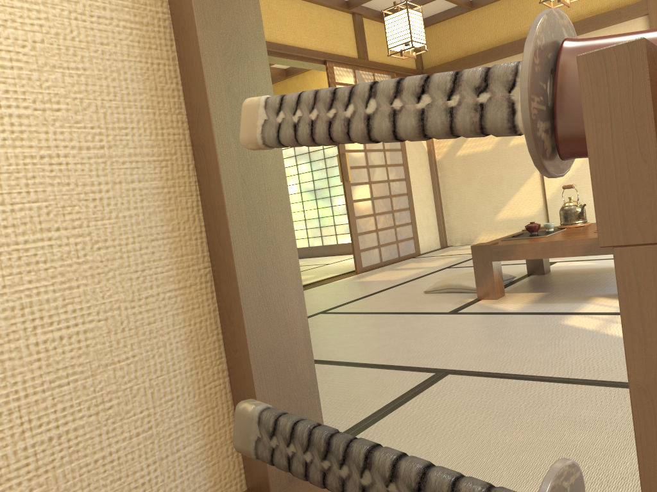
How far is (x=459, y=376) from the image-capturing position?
7.13 ft

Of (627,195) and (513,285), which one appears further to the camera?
(513,285)

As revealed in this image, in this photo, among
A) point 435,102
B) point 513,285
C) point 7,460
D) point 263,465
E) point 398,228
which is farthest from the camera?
point 398,228

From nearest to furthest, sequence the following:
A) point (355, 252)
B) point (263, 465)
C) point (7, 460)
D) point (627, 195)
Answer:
point (627, 195) < point (7, 460) < point (263, 465) < point (355, 252)

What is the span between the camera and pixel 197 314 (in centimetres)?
116

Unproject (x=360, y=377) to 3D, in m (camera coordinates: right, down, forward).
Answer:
(0.13, 0.54, 2.34)

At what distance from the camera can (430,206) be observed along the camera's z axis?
7.55 meters

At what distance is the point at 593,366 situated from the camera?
2063 mm

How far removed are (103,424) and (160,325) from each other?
0.66 ft

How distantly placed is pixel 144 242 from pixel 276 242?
288 millimetres

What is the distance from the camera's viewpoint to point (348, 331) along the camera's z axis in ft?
10.7

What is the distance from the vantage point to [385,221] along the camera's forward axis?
6.55 metres

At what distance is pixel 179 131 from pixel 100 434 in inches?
23.3

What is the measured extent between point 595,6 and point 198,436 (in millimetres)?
6632

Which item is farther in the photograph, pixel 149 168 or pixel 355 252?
pixel 355 252

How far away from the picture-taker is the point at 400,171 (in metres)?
6.86

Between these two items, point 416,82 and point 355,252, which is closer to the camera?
point 416,82

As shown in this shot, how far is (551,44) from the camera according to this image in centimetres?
28

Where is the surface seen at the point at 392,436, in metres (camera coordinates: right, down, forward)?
(0.19, 0.57, 1.71)

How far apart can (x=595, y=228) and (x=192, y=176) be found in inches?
125

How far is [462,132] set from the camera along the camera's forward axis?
12.7 inches

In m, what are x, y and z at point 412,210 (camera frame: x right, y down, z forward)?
(1.03, -0.44, 6.99)

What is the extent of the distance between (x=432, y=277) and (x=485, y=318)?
1877mm
